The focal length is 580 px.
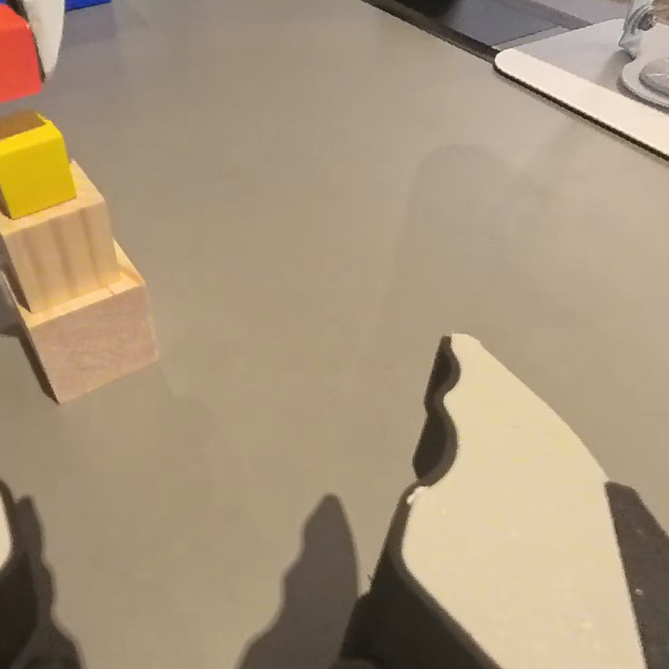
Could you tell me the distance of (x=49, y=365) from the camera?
0.224 m

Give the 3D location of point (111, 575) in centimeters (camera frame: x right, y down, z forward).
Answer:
(-8.2, 8.8, 19.4)

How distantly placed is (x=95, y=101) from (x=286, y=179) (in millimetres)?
182

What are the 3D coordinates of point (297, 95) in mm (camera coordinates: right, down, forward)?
(-34, -181, 456)

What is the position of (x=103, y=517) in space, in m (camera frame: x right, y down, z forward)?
(-0.090, 0.071, 0.208)

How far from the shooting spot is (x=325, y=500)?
228mm

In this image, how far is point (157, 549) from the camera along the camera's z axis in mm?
203

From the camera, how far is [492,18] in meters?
0.575

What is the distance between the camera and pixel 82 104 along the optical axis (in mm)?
428

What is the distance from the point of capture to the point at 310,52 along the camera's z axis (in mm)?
511

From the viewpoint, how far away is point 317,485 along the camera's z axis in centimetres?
23.2

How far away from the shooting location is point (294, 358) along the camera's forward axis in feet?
0.907

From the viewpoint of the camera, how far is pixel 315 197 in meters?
0.367
